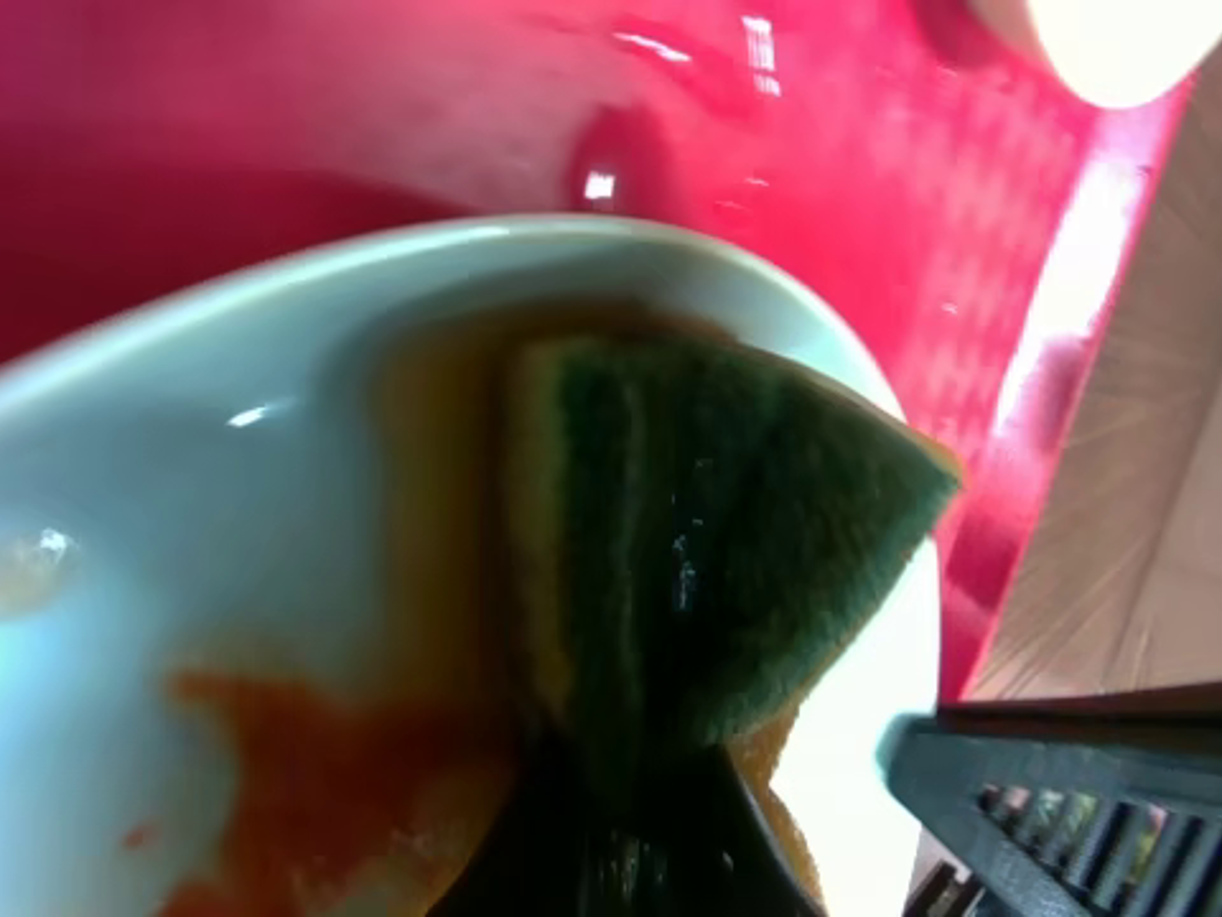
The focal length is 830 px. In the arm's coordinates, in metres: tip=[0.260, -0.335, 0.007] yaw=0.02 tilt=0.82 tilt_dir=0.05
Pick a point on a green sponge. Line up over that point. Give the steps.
Green sponge: pixel (724, 497)
Spot straight below the gripper: (506, 667)
Error right in the image ≈ 0.014 m
Error up in the image ≈ 0.029 m
Image right, in the arm's axes = (cos(yaw), sin(yaw)) = (cos(0.02), sin(0.02)) = (1.000, 0.020)
Image up, in the arm's axes = (-sin(yaw), cos(yaw)) = (-0.020, 1.000)
Move = error right × image right + error up × image up = 0.014 × (1.000, 0.020) + 0.029 × (-0.020, 1.000) = (0.013, 0.029) m
Target = tip + move = (0.260, -0.335) + (0.013, 0.029) = (0.273, -0.306) m
Distance to move = √(0.013² + 0.029²) = 0.032 m
Lined up already (within 0.02 m)? 0.032 ≥ 0.02, so no
